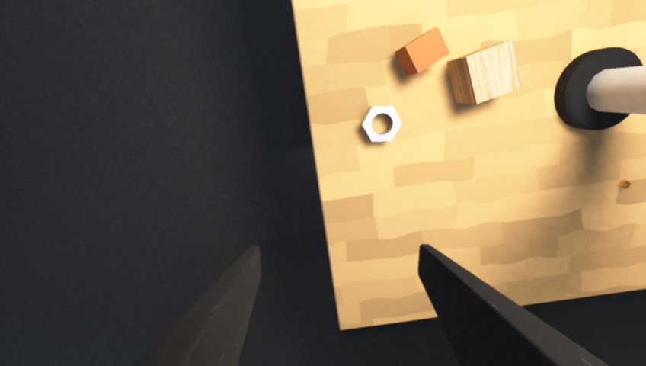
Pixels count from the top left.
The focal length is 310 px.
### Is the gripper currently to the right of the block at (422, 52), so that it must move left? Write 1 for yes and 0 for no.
0

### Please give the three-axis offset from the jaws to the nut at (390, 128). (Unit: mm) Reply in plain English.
Roughly 72 mm to the right, 51 mm up and 217 mm forward.

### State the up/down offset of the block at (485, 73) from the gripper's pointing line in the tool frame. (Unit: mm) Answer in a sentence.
Shift 107 mm up to line up.

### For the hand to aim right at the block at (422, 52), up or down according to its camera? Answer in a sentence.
Shift up.

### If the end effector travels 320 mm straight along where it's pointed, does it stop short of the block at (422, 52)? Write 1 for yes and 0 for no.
0

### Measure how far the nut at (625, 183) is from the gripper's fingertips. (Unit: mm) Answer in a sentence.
The fingertips are 450 mm from the nut at (625, 183).

